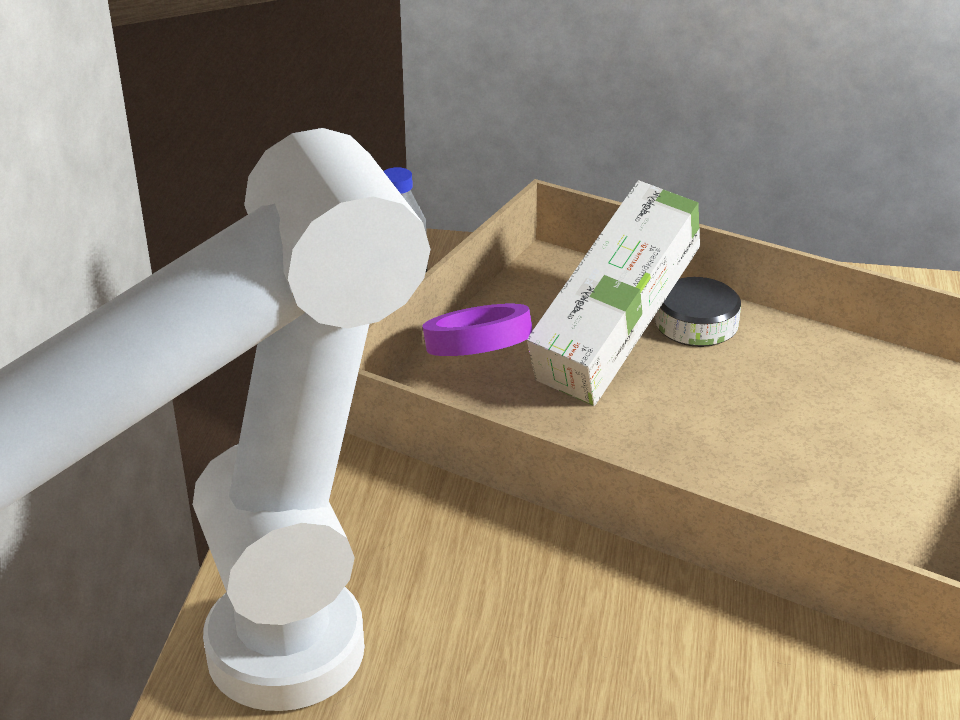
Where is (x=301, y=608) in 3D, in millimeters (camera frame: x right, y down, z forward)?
(-127, 177, 1023)

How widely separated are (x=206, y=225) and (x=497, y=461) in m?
1.995

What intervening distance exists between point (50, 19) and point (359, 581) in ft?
2.182

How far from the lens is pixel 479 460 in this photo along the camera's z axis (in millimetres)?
1263

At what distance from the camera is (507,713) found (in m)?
1.064

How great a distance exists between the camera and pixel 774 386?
4.556 feet

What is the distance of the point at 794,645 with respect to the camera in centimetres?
111.8

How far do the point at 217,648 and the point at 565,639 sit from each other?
0.268m

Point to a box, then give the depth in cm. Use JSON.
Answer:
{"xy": [615, 292], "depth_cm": 134.9}

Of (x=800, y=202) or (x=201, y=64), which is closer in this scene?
(x=800, y=202)

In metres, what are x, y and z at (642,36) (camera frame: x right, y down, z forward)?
(0.202, -0.401, 1.779)

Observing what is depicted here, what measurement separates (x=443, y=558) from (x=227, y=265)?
41.8 centimetres

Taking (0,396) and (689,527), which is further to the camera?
(689,527)

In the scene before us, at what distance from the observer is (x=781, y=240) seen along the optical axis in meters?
1.910

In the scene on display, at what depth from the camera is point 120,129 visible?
5.333ft

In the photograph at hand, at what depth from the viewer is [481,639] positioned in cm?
112.4

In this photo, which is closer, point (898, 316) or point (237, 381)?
point (898, 316)

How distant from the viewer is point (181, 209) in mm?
3171
